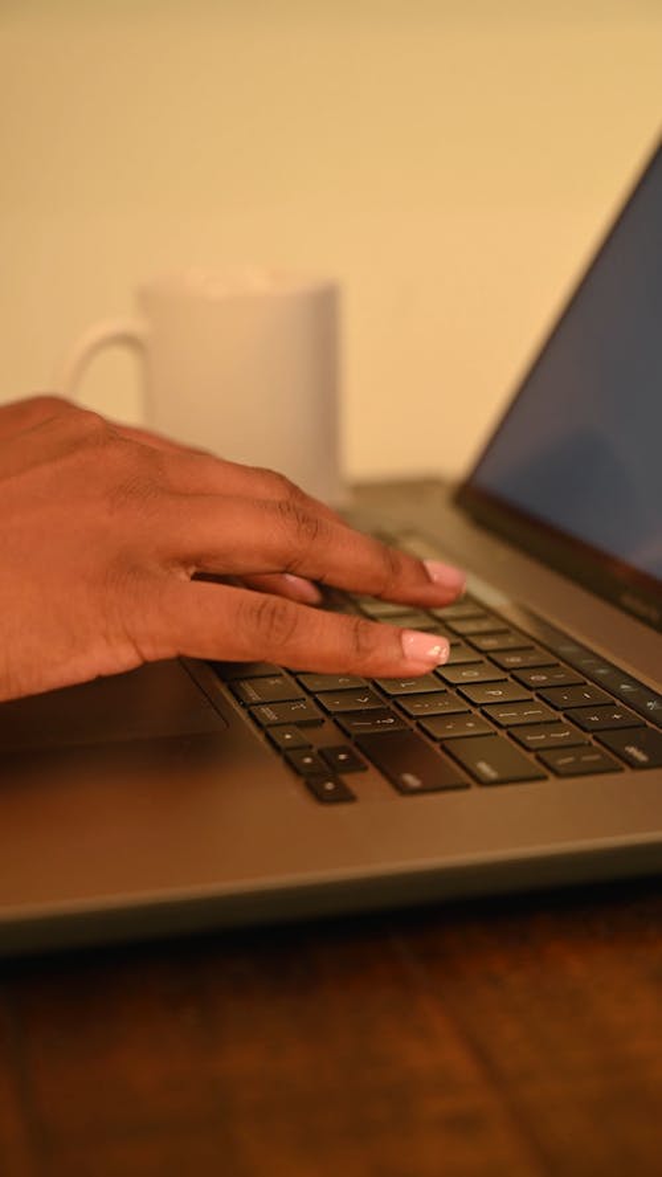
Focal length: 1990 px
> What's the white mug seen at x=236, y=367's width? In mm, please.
The white mug seen at x=236, y=367: about 74mm.
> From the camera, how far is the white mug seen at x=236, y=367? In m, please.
The white mug seen at x=236, y=367 sits about 0.763m away.
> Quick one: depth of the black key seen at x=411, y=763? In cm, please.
52.1cm, roughly.
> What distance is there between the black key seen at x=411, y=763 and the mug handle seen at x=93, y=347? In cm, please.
Around 31.9cm, point to point.
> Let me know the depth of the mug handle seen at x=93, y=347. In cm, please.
I'd say 78.4cm.
